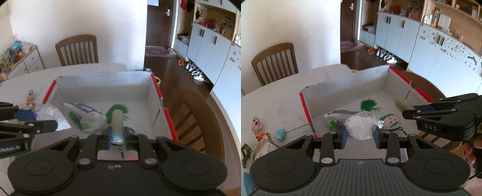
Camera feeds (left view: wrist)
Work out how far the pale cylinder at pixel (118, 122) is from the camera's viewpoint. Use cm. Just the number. 13.8
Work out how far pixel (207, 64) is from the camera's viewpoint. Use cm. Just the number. 132.4
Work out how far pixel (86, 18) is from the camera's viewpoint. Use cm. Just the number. 83.7
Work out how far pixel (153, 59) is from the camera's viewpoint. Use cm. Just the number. 210.2
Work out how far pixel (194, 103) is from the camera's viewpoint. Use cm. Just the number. 33.5
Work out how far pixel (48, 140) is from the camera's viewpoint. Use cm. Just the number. 23.7
